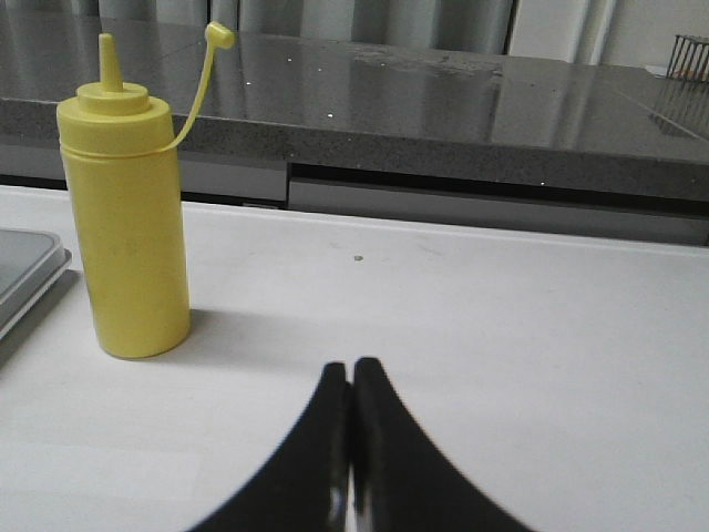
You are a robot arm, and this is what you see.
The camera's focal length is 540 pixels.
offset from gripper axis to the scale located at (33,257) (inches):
left 9.3; down 2.9
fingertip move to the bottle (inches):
left 5.1; up 0.9; forward 7.9
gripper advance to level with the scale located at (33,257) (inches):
10.8
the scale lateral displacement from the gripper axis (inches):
left 9.3
